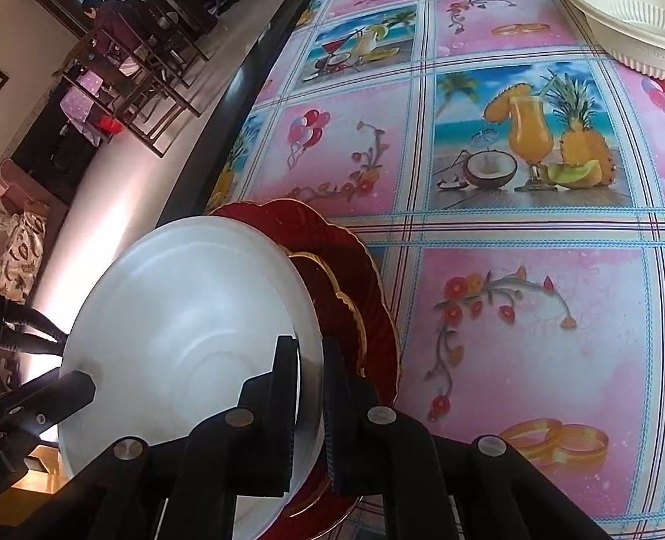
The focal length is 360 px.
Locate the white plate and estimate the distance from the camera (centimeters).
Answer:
[189,319], 17.7 centimeters

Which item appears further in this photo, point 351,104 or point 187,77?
point 187,77

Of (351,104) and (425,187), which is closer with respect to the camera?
(425,187)

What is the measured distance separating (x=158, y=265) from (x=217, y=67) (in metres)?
2.982

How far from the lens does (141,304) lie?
17.0cm

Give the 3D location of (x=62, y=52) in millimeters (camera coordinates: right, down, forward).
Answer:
(-3450, -2802, 3050)

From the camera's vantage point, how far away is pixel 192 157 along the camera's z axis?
35.6 centimetres

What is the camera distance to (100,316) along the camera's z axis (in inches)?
6.35

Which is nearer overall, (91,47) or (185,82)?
(91,47)

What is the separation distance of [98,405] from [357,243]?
156 millimetres

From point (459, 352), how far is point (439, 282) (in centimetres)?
3.8

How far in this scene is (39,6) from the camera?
2.525 m

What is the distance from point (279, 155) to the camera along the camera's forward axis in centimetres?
28.5

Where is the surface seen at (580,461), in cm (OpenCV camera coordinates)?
(10.7, 8.2, 11.1)

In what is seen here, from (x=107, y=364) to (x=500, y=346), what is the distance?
19.7 cm

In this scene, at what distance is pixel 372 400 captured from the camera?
0.287 ft

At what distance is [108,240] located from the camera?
2056mm

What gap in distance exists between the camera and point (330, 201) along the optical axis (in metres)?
0.237
